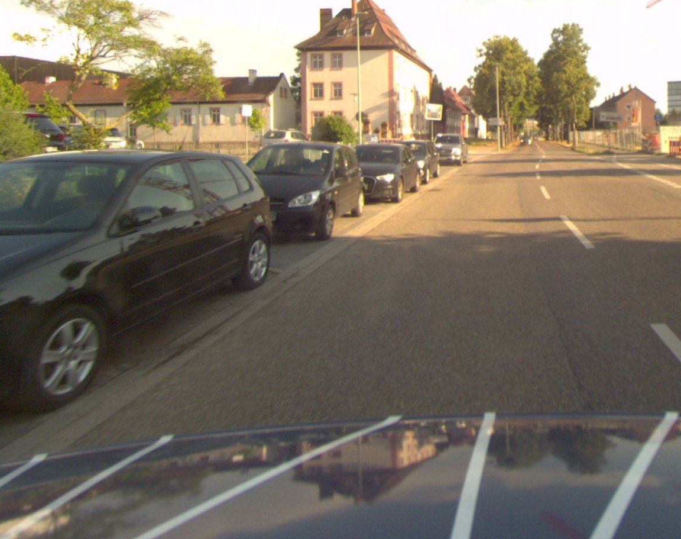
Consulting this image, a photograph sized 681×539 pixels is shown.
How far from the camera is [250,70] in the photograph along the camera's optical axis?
66.4 meters

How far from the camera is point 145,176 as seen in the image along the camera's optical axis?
4764mm

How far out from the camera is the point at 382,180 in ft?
41.4

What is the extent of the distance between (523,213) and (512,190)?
4631 mm

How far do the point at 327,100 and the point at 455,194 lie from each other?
163 feet

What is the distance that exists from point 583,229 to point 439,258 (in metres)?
2.90

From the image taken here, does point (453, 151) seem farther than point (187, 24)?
Yes

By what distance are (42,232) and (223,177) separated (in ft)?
4.77

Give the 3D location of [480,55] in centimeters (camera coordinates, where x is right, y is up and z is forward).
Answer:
(1506, 2309, 5507)

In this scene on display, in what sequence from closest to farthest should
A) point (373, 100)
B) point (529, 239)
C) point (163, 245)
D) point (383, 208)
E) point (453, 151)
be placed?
point (163, 245) → point (529, 239) → point (383, 208) → point (453, 151) → point (373, 100)

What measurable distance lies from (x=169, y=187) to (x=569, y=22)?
74.4 meters

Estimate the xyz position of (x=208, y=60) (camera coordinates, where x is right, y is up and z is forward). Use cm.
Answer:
(-372, 605, 1632)

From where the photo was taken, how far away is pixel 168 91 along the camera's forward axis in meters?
15.1

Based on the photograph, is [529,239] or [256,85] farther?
[256,85]

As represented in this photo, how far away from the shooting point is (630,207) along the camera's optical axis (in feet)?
34.3

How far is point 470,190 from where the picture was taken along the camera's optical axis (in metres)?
16.1

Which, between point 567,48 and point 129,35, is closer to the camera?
point 129,35

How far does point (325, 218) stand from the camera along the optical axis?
8.52 m

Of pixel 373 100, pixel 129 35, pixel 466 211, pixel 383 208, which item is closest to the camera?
pixel 466 211

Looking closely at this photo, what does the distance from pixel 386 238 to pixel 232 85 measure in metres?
63.1

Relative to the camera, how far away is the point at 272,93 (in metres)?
63.9

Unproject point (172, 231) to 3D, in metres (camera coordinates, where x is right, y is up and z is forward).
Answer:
(-1.32, 0.35, 5.09)

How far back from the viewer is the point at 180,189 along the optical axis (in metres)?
5.01
